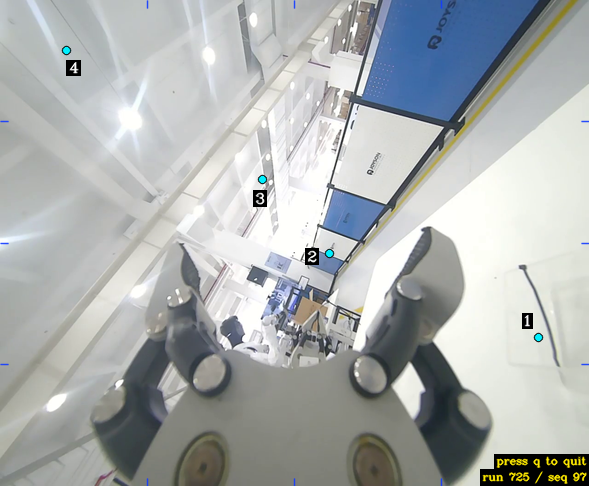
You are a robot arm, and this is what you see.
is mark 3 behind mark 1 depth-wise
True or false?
True.
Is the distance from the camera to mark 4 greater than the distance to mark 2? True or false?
False.
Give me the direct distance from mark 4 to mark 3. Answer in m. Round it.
6.1 m.
